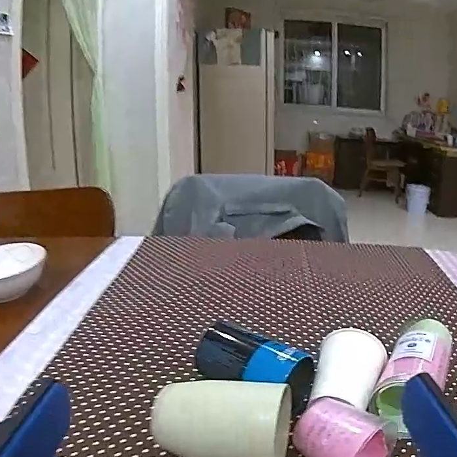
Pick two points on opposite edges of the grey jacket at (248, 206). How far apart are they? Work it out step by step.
Physical size ≈ 50.0 cm
Edges: (160, 204), (346, 209)
Size in pixels = √((346 − 160)² + (209 − 204)²) = 186 px
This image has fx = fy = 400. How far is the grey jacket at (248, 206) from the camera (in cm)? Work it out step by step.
Distance from the camera = focal length × physical size / size in pixels = 400 × 50.0 / 186 = 107.5 cm
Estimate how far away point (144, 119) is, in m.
2.28
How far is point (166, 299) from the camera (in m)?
0.60
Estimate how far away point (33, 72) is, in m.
1.99
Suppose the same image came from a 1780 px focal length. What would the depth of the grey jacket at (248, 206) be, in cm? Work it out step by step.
Distance from the camera = focal length × physical size / size in pixels = 1780 × 50.0 / 186 = 478.5 cm
